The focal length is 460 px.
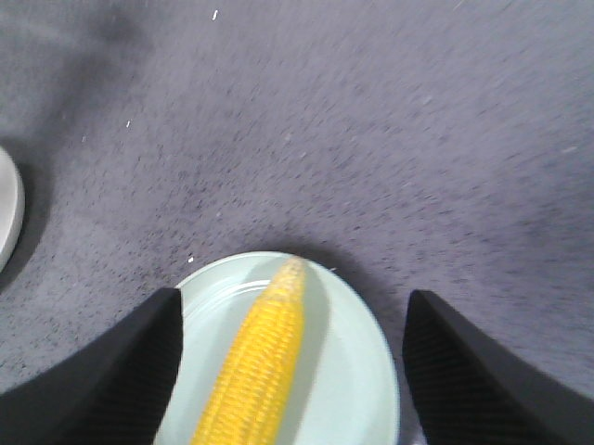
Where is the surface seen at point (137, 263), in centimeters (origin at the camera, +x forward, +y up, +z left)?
(40.4, -5.0, 13.9)

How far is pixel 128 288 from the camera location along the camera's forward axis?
15.59 inches

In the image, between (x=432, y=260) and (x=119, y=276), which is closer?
(x=432, y=260)

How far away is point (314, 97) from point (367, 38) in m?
0.076

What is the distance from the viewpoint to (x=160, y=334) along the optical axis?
99 mm

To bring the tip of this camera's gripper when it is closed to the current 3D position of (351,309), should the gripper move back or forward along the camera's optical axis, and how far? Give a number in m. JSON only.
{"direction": "forward", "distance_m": 0.191}

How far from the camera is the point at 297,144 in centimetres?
40.4

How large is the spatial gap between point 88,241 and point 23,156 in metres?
0.149

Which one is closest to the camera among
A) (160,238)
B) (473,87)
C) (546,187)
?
(546,187)

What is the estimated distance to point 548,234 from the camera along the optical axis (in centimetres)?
31.6

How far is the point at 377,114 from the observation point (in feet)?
1.289

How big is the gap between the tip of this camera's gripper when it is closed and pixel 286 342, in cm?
18.0

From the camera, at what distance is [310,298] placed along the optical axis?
1.083 feet

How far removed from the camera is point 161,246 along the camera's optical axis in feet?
1.325

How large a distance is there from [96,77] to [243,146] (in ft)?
0.717

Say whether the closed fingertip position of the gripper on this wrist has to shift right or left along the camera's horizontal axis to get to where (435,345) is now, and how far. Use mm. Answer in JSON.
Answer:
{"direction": "right", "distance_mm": 30}

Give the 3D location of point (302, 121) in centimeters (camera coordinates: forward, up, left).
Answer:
(41.3, 7.6, -0.5)

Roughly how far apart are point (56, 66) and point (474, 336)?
584mm

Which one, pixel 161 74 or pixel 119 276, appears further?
pixel 161 74

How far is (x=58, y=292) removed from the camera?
1.363 feet

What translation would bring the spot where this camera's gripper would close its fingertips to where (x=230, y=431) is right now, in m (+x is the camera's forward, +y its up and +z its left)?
(0.150, -0.102, 0.039)

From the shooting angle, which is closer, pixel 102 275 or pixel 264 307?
pixel 264 307

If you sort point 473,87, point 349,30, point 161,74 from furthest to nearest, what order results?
point 161,74, point 349,30, point 473,87

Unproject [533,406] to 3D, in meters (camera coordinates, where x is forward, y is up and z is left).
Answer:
(0.070, -0.030, -0.035)

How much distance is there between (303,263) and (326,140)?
0.403 ft

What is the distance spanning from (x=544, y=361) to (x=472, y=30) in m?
0.271

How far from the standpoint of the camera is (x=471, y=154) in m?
0.355
